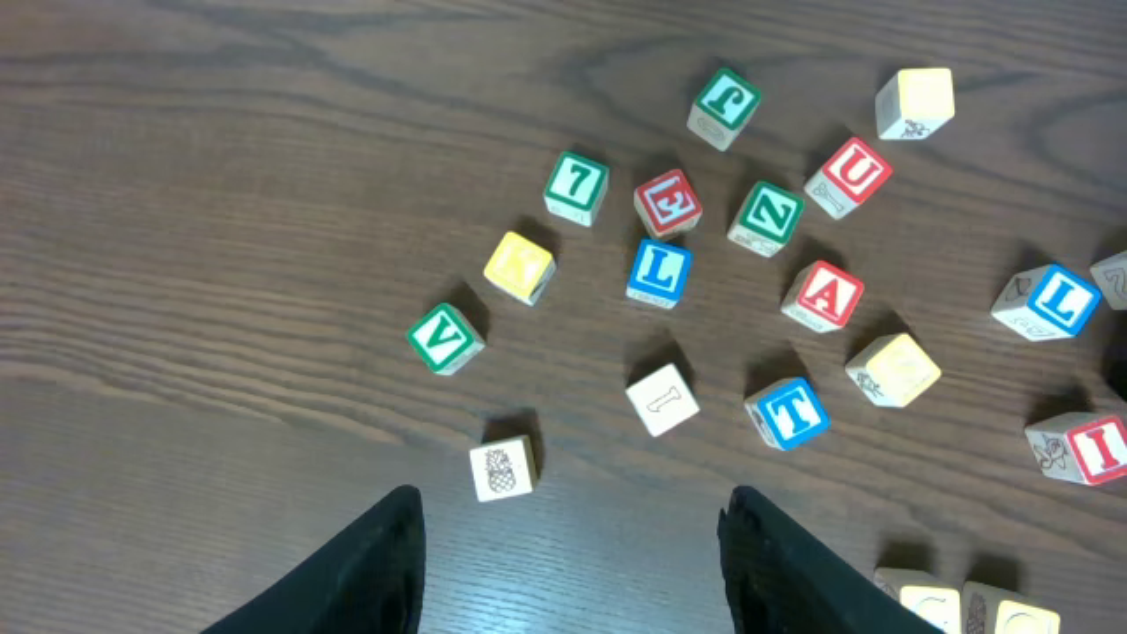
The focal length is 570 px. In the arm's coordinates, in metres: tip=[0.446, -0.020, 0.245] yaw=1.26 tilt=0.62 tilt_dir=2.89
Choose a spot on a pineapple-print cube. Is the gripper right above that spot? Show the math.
Pineapple-print cube: pixel (502, 460)
Going straight down, the gripper lands at: (580, 440)
Error right in the picture ≈ -0.042 m
Error up in the picture ≈ -0.010 m
Picture right, in the arm's axes = (cos(yaw), sin(yaw)) = (cos(1.26), sin(1.26)) = (0.306, 0.952)
Picture up, in the arm's axes = (-sin(yaw), cos(yaw)) = (-0.952, 0.306)
Move = error right * picture right + error up * picture up = -0.042 * (0.306, 0.952) + (-0.010) * (-0.952, 0.306) = (-0.003, -0.043) m
New position = tip + move = (0.446, -0.020) + (-0.003, -0.043) = (0.443, -0.063) m
Length of the move = sqrt((-0.003)^2 + (-0.043)^2) = 0.043 m
Lined up (within 0.02 m)? 0.043 >= 0.02, so no
